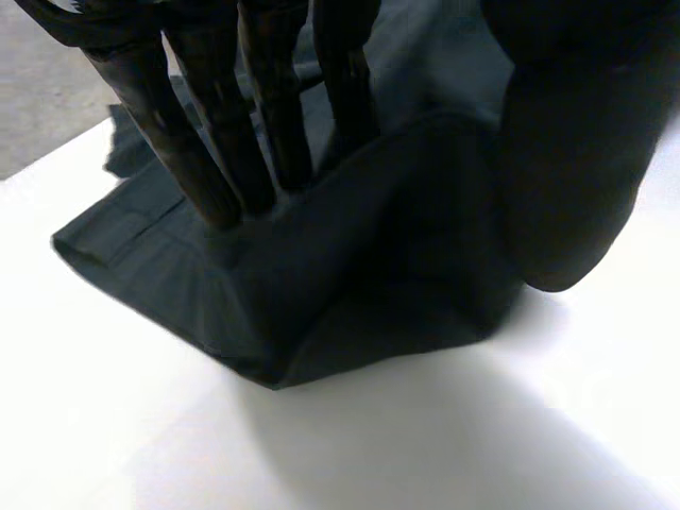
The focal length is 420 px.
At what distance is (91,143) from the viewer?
513mm

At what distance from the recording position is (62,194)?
442 millimetres

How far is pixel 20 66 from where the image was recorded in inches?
19.59

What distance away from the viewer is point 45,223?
407 millimetres

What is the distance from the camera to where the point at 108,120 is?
549mm

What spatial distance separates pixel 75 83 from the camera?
0.533m

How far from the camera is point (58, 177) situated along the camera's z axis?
0.471 metres

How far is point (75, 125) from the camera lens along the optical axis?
1.810 ft
